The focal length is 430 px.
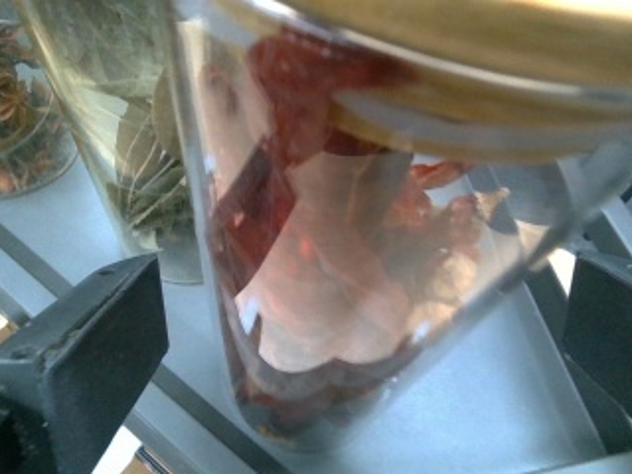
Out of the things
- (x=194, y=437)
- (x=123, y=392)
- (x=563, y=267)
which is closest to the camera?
(x=123, y=392)

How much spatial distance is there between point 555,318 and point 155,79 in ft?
0.603

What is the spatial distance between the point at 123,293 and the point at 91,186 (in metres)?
0.155

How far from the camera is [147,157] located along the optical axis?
13.2cm

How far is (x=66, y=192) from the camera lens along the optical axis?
201 millimetres

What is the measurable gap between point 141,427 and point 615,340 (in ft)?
0.468

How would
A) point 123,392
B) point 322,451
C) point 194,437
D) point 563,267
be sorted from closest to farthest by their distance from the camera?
point 123,392 → point 194,437 → point 322,451 → point 563,267

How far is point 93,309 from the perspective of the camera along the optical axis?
0.067 metres

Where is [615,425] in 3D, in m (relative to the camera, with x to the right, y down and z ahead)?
(0.114, 0.072, 0.160)

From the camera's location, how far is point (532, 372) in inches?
7.05

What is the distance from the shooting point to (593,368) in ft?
0.266

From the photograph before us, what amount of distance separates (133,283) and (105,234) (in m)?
0.131

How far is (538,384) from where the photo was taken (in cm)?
17.7

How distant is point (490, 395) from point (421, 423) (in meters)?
0.032

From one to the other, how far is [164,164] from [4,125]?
0.088m

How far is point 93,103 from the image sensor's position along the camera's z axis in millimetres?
121

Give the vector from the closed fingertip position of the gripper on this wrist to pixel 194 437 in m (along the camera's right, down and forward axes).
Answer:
(-0.048, 0.053, 0.019)

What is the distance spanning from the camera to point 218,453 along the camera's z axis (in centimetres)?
12.9

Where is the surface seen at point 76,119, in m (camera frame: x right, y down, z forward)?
(-0.073, -0.036, 0.131)

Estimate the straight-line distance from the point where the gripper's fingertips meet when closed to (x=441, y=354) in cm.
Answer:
7.8

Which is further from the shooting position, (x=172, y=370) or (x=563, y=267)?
(x=563, y=267)

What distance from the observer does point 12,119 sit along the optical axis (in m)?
0.172

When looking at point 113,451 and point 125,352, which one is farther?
point 113,451

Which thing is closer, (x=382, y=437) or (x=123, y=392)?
(x=123, y=392)

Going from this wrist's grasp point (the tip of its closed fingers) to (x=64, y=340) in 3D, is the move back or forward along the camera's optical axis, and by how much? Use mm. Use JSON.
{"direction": "back", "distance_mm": 52}

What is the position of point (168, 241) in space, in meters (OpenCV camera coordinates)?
(-0.056, 0.002, 0.164)

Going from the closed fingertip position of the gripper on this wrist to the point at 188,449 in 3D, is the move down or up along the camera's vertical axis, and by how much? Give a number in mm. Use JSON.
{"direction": "down", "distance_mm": 56}
